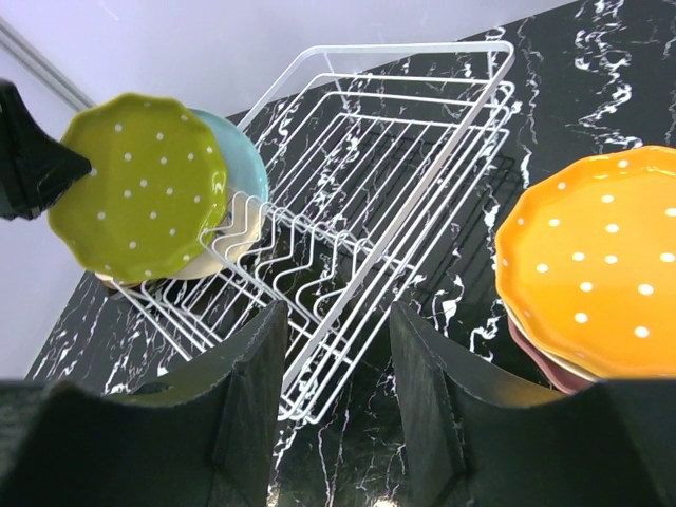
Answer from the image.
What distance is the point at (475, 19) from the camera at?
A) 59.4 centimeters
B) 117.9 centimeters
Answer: A
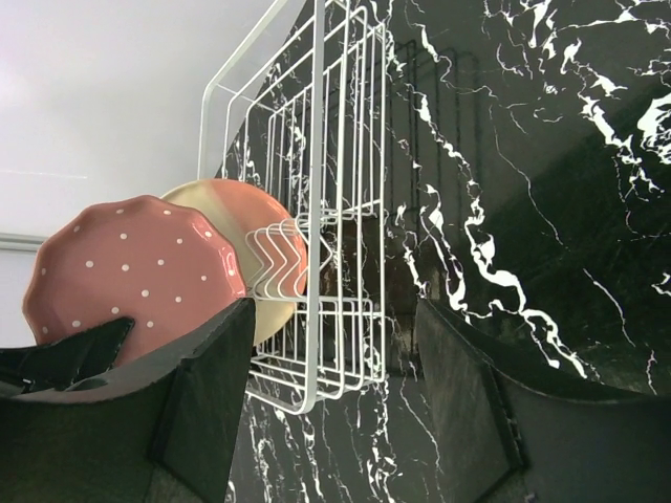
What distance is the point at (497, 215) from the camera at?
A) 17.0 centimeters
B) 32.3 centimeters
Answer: B
